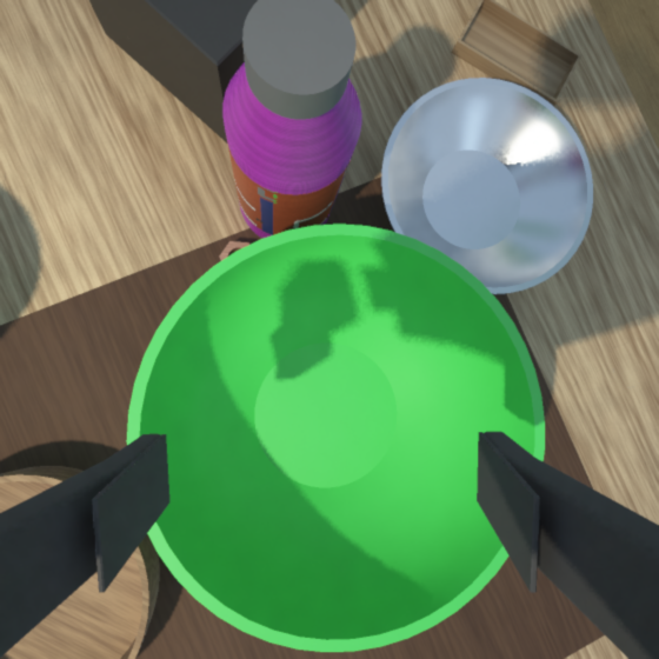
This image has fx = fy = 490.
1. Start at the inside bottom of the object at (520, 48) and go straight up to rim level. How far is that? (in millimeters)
8
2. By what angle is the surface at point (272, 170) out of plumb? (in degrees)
22
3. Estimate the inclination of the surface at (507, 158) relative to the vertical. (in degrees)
54
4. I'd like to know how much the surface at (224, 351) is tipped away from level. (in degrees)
49
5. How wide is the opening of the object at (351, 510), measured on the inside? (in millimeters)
147
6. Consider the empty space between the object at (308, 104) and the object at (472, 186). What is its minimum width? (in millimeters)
20
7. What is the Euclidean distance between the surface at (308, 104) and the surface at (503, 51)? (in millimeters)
197
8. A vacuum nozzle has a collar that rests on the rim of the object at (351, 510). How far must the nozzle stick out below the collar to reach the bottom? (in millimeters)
63
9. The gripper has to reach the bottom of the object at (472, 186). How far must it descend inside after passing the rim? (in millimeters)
22
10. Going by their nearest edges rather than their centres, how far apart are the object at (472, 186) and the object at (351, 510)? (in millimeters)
14
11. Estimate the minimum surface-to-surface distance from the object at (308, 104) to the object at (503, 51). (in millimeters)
102
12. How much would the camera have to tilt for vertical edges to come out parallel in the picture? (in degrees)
82
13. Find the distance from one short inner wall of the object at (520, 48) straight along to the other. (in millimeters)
61
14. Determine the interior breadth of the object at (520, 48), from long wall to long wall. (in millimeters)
29
